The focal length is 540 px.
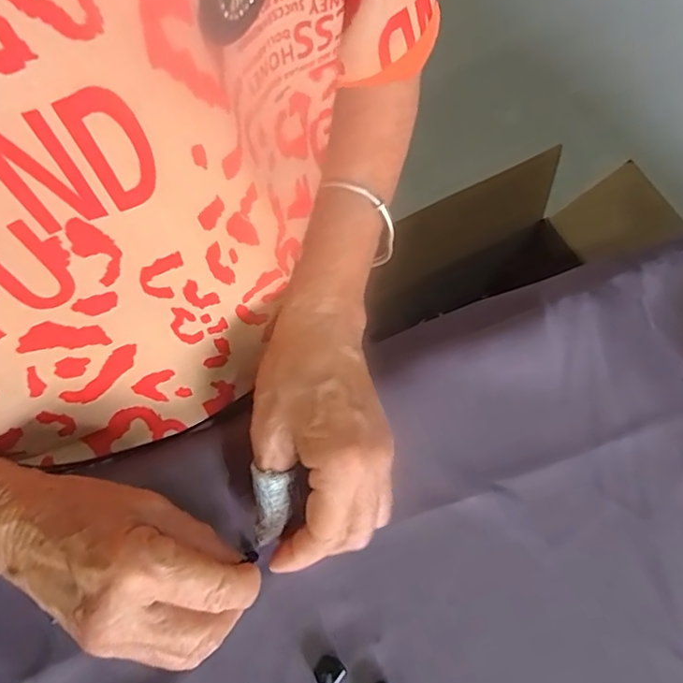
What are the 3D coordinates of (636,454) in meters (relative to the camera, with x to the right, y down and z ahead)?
(0.169, 0.066, 0.319)

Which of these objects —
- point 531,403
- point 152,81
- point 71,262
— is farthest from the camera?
point 531,403

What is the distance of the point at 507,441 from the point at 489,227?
531 millimetres

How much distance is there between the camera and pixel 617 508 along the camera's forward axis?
31.0 centimetres

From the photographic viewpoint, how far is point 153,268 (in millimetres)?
218

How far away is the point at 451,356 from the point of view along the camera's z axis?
33.8 cm

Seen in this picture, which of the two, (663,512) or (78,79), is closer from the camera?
(78,79)

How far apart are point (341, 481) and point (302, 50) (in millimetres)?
186

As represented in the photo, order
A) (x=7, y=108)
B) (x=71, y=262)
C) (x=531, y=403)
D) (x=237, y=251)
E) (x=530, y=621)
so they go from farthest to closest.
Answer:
(x=531, y=403) → (x=530, y=621) → (x=237, y=251) → (x=71, y=262) → (x=7, y=108)

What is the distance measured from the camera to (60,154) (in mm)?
168

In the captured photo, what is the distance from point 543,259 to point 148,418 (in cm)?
61.1

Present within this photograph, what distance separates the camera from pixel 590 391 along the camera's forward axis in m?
0.333

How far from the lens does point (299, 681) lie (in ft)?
0.877

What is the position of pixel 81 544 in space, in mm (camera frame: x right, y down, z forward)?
(-106, 83, 209)

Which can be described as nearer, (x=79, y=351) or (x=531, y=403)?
(x=79, y=351)

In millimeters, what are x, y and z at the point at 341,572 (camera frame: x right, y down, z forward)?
(0, 127, 290)

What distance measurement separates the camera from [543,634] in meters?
0.282

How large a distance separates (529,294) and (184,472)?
0.246m

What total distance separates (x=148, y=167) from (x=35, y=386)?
122mm

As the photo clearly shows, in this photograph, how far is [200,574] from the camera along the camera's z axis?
0.219m

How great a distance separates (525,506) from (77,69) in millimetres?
291

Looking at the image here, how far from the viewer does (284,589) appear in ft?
0.924
